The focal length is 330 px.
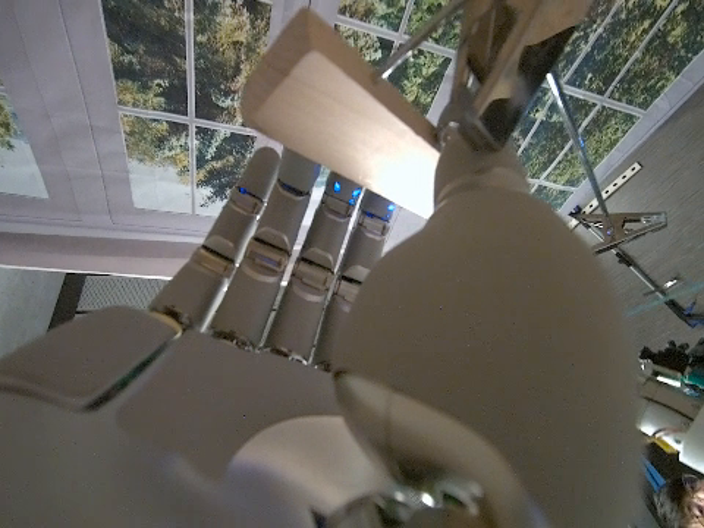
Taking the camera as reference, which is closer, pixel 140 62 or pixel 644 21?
pixel 140 62

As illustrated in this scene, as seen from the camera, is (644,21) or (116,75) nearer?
(116,75)

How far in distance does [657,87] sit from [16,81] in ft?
4.079

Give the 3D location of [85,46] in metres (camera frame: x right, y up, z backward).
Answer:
(-0.400, 0.302, -0.464)

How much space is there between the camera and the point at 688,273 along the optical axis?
159.6 cm

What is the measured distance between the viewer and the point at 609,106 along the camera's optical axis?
2.665 feet

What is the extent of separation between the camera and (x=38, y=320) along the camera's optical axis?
1.159 metres

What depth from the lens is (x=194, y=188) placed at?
0.667 metres

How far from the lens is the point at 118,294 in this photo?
1417 millimetres

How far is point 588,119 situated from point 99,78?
1.004 m

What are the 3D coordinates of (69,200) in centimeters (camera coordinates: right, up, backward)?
(-57.3, 11.9, -61.4)

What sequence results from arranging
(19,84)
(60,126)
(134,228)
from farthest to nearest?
(134,228) > (60,126) > (19,84)

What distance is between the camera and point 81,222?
654 millimetres

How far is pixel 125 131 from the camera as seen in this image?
21.97 inches

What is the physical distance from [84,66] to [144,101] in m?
0.087

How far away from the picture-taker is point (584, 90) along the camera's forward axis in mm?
768

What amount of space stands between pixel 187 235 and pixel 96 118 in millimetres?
277

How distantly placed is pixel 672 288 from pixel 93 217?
2.244 m

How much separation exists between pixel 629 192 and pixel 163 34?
2.134 meters

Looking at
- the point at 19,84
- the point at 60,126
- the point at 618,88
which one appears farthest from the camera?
the point at 618,88

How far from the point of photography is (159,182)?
0.639 metres

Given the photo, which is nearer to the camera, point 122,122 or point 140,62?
point 140,62

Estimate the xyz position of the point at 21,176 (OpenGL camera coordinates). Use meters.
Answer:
(-0.621, 0.152, -0.562)
